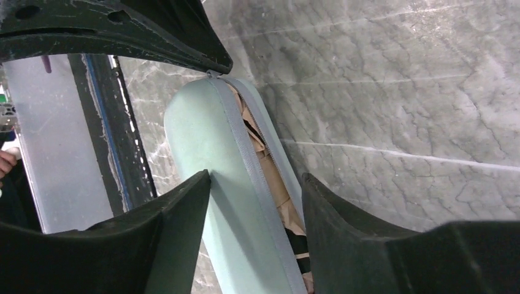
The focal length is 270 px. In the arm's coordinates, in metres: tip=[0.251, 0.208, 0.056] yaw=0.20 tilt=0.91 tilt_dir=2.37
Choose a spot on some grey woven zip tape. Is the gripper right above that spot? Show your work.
Grey woven zip tape: pixel (245, 141)
Spot straight below the gripper: (254, 179)
Error right in the picture ≈ -0.005 m
Error up in the picture ≈ 0.021 m
Picture right, in the arm's axes = (cos(yaw), sin(yaw)) = (cos(0.20), sin(0.20)) = (0.980, 0.199)
Picture up, in the arm's axes = (-sin(yaw), cos(yaw)) = (-0.199, 0.980)
Move = error right × picture right + error up × picture up = -0.005 × (0.980, 0.199) + 0.021 × (-0.199, 0.980) = (-0.009, 0.020) m
Target = tip + move = (0.251, 0.208) + (-0.009, 0.020) = (0.242, 0.228) m
Distance to move = √((-0.009)² + 0.020²) = 0.022 m
Lined up (within 0.02 m)? 0.022 ≥ 0.02, so no
